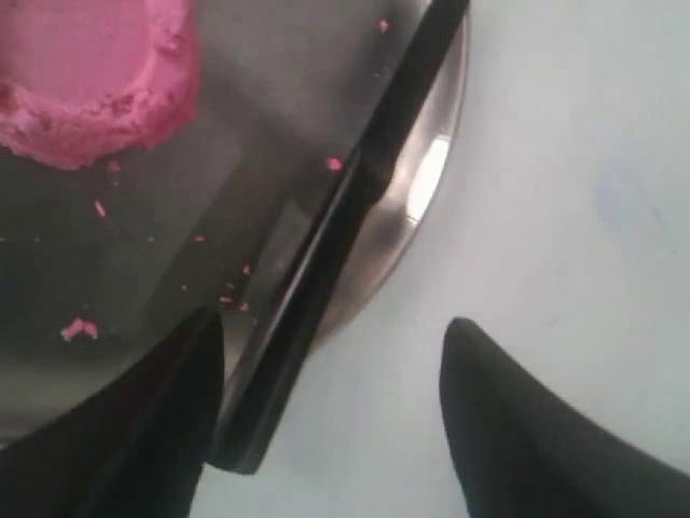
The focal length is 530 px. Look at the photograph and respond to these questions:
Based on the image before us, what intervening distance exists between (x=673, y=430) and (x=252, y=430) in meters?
0.33

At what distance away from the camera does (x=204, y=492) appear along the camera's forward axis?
0.235 feet

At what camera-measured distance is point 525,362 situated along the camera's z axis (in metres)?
0.27

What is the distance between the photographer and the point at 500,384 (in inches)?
3.29

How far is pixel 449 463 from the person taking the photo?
0.24 meters

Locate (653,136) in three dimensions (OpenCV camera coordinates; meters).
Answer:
(0.177, -0.056, 0.305)

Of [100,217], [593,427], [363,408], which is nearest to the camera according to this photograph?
[593,427]

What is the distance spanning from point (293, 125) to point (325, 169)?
0.02 m

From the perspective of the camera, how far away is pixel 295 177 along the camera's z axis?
0.19 meters

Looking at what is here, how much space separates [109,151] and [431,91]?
0.12m

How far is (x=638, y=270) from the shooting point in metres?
0.30

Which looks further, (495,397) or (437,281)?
(437,281)

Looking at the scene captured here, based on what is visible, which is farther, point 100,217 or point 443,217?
point 443,217

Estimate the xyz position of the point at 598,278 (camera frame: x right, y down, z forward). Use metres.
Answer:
(0.137, 0.024, 0.288)

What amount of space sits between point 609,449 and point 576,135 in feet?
0.78

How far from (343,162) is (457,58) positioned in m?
0.07

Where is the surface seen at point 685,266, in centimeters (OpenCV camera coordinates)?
(20.9, 1.9, 32.8)

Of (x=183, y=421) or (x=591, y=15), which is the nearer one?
(x=183, y=421)

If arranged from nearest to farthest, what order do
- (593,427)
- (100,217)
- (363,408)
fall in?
(593,427) < (100,217) < (363,408)

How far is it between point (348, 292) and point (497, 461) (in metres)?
0.12

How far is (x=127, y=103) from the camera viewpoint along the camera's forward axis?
15.1cm

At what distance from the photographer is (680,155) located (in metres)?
0.32

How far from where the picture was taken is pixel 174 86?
0.516 feet
